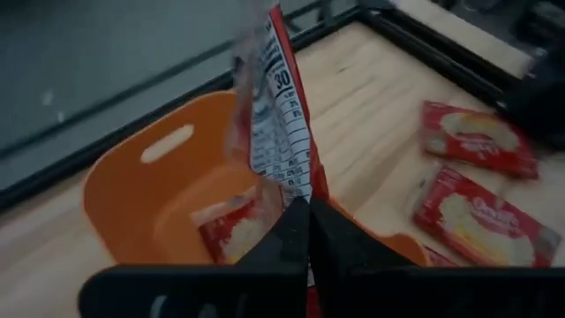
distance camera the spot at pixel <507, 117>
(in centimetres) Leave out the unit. 49.0
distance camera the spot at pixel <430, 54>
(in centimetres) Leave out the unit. 58.3
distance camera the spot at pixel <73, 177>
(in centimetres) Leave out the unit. 36.8
